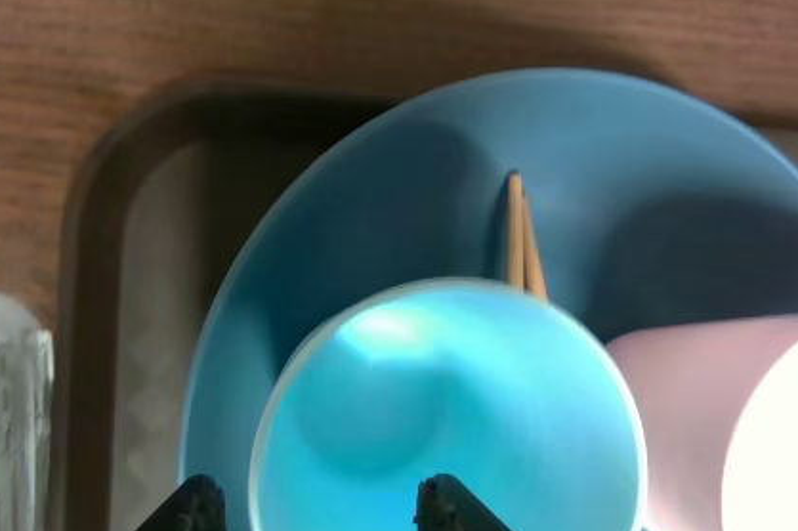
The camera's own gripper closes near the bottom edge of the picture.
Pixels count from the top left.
Q: Relative to the gripper, where exactly is the light-blue bowl at (690, 232): left/right, above/below, ahead/behind in centimetres?
A: 12 centimetres to the right, 0 centimetres up, 11 centimetres forward
Q: Looking at the image, is the light-blue cup at (453, 381) situated on the gripper's left or right?
A: right
Q: How far forward, along the gripper's axis, is the light-blue cup at (453, 381) from the tips of the jaws in centimetres?
A: approximately 8 centimetres
Q: gripper has to go right for the pink cup at (779, 398)?
A: yes
